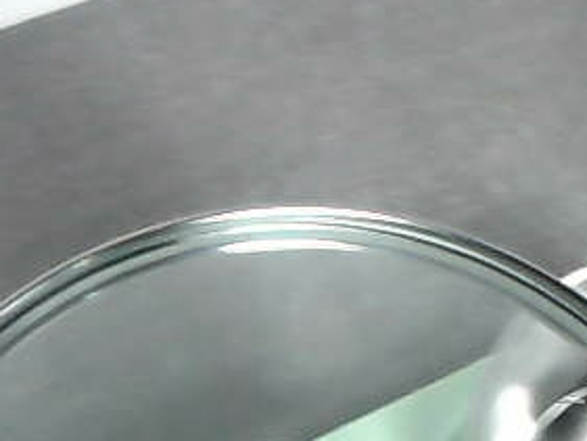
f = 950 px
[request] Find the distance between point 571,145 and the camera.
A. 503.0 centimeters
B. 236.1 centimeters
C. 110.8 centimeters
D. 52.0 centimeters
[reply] D
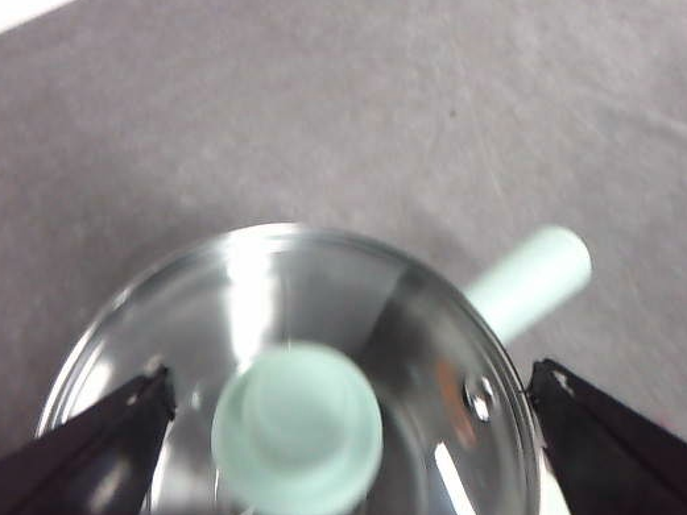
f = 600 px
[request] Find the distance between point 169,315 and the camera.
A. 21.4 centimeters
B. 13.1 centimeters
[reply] A
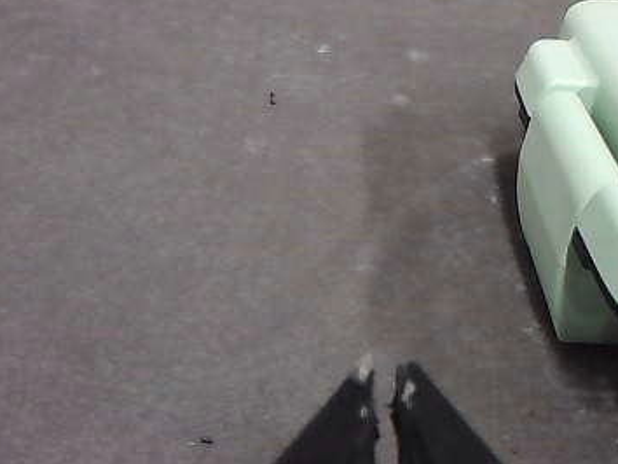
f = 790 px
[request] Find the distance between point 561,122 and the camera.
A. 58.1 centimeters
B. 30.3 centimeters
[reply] B
